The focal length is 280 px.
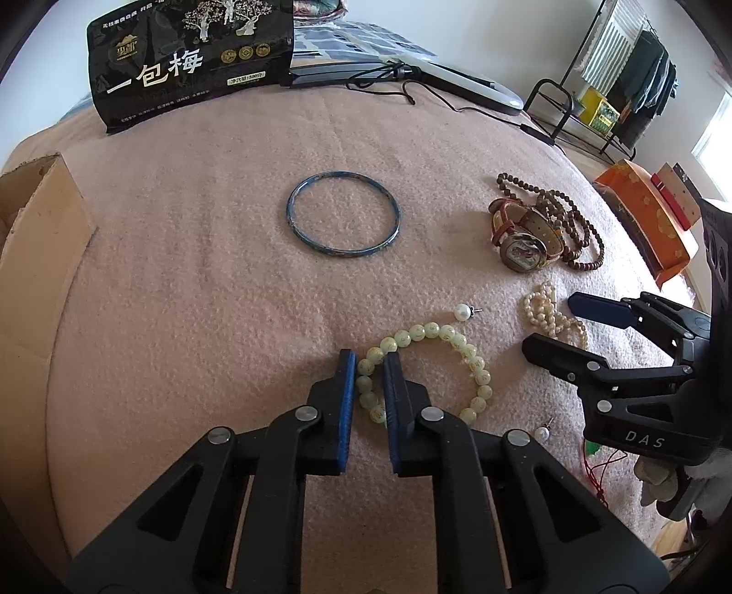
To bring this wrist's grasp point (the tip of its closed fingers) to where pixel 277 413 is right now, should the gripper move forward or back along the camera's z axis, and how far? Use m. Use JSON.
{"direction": "back", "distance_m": 0.028}

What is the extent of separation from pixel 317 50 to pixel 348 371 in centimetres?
63.1

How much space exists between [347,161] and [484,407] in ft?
0.601

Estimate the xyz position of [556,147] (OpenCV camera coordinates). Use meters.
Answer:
(0.334, -0.248, 0.369)

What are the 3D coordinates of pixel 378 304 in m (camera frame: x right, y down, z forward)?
(0.006, 0.008, 0.138)

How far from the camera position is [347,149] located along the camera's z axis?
0.203 m

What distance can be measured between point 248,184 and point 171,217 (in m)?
0.055

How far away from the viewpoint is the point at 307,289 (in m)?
0.134

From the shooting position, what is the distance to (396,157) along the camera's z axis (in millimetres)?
210

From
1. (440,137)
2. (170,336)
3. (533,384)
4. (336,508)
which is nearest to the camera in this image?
(336,508)

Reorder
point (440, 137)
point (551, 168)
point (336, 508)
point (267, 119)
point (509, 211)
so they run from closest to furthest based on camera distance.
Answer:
point (336, 508) → point (509, 211) → point (267, 119) → point (440, 137) → point (551, 168)

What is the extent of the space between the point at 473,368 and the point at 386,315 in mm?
52

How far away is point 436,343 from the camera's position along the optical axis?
0.438 feet

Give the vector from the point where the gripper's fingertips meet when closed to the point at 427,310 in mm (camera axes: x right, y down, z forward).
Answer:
(32, -24, 12)

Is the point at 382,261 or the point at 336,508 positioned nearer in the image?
the point at 336,508

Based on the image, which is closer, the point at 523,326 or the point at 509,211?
the point at 523,326

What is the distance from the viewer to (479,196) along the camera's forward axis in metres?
0.206

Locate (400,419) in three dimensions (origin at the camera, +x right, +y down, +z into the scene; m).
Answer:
(0.010, 0.040, 0.079)

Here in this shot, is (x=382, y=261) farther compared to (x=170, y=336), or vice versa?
(x=382, y=261)

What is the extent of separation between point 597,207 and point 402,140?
0.292 m

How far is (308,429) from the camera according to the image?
7.2cm

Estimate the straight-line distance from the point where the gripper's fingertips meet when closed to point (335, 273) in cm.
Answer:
4.7

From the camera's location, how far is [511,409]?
122mm

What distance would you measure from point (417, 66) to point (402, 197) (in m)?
0.340

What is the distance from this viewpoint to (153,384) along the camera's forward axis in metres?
0.094

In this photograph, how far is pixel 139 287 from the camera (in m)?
0.114

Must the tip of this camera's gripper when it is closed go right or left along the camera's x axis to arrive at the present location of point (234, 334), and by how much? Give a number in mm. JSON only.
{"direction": "left", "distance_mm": 59}
